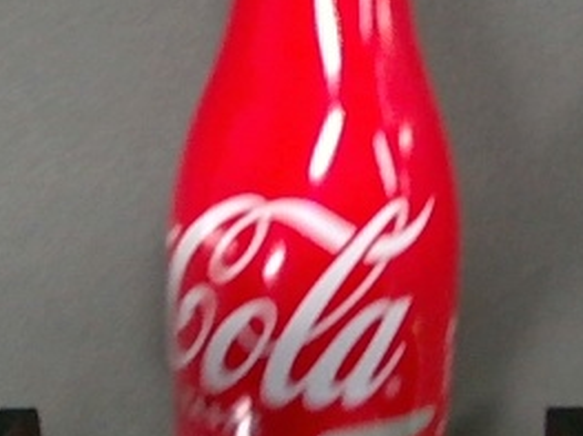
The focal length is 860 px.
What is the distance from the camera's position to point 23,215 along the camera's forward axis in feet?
0.587

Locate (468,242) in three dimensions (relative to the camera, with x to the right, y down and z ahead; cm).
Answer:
(3.7, 0.5, 17.9)

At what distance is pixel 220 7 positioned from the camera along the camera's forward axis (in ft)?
0.554

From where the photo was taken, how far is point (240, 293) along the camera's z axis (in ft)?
0.423

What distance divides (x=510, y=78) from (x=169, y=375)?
0.095m

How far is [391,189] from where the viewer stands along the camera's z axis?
0.128 m

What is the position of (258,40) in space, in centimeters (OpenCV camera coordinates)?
(-0.5, -2.7, 12.9)

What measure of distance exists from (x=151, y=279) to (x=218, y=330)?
0.173 ft

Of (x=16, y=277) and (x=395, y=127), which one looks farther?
(x=16, y=277)

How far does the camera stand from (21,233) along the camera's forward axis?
7.07 inches

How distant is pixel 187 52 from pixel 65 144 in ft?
0.103

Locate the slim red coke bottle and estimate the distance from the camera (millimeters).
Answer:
(318, 266), 126 millimeters

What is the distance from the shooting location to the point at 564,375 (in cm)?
18.5

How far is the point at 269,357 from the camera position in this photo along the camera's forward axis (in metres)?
0.130

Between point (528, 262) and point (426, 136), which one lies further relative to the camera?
point (528, 262)

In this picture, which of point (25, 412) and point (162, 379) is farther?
point (162, 379)

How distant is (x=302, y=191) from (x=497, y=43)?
0.068 m

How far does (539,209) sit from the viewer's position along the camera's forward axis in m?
0.177
